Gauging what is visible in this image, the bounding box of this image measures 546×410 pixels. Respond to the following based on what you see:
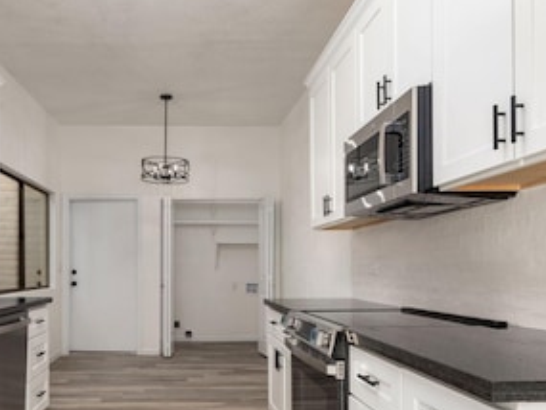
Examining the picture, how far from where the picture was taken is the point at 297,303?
3.27 m

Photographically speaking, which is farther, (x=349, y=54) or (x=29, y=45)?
(x=29, y=45)

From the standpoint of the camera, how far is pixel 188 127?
6.39 metres

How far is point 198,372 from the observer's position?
508cm

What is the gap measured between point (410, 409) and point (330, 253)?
3074 millimetres

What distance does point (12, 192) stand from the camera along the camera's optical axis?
15.4 ft

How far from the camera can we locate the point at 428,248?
9.20 ft

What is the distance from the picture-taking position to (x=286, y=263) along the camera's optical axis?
6.20 metres

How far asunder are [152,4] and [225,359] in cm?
391

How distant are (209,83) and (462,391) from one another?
4.24m

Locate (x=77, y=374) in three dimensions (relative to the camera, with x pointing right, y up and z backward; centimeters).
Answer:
(-198, -171, -477)

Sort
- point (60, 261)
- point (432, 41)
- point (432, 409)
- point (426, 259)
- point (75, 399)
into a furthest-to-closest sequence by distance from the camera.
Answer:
point (60, 261) > point (75, 399) > point (426, 259) > point (432, 41) > point (432, 409)

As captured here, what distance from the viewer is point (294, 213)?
5.84 metres

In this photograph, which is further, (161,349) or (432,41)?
(161,349)

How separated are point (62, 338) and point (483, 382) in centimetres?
566

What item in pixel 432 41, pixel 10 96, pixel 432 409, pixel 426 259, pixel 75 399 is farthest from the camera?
pixel 10 96

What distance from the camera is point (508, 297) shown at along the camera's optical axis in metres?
2.12

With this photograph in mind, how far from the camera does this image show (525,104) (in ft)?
5.10

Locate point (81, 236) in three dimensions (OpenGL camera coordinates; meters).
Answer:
(-2.49, -0.41, -6.32)

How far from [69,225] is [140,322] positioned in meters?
1.49

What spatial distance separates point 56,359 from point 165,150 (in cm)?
273

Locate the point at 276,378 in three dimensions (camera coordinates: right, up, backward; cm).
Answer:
(1, -114, -330)

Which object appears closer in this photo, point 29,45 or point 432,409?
point 432,409
